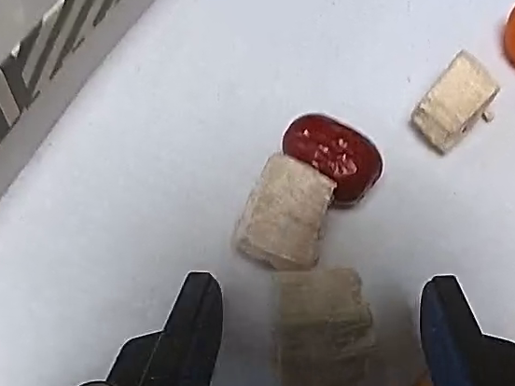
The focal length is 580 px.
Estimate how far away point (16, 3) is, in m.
1.217
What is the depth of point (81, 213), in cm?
14.3
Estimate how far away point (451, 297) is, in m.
0.109
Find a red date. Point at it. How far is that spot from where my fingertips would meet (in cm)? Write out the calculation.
Where the fingertips would meet: at (318, 305), depth ≈ 13.1 cm
Red date: at (333, 158), depth ≈ 14.8 cm
Ahead = object depth − fingertip depth = 14.8 − 13.1 = 1.7 cm
Right of the fingertips ≈ 0.4 cm
Down from the fingertips ≈ -3.4 cm
Total distance = √(ahead² + right² + down²) = √(1.7² + 0.4² + (-3.4)²) = 3.8 cm
